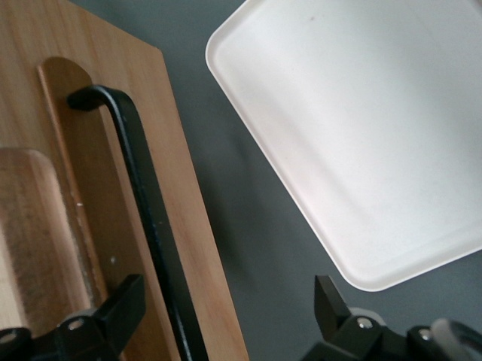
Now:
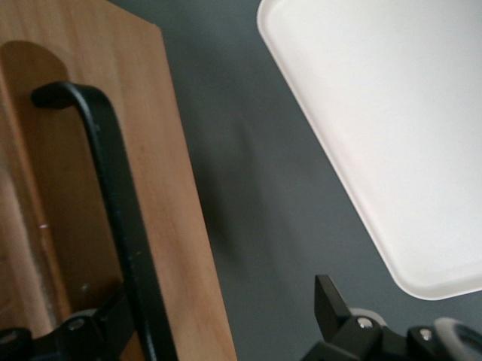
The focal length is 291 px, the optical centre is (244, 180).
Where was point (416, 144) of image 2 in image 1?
[345, 154]
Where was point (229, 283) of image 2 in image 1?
hidden
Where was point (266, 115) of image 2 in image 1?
[221, 138]
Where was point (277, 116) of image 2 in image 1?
[230, 139]
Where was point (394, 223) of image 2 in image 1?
[337, 225]
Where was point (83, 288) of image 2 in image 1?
moved
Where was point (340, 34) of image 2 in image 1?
[274, 66]
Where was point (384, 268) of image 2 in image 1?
[334, 266]
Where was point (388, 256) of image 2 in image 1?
[336, 255]
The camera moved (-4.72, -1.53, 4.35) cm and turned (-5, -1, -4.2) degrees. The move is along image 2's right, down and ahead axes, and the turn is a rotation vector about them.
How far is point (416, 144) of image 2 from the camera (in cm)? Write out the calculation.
Match in image 1: (345, 154)
Lens distortion: small
With the camera's turn undone = (345, 154) rotated by (5, 1, 4.2) degrees = (354, 136)
Parallax in x = 354 - 416 = -62 px
Pixels from centre = 354 - 244 = 110 px
Depth = (focal length · move right - pixels from centre · move ahead) / parallax = (291 · (-4.72) - 110 · 4.35) / (-62) = (-1373.52 - 478.5) / (-62) = -1852.02 / (-62) = 29.9 cm
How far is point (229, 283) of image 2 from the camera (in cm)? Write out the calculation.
Match in image 1: hidden, so can't triangulate
Depth ≈ 41.7 cm
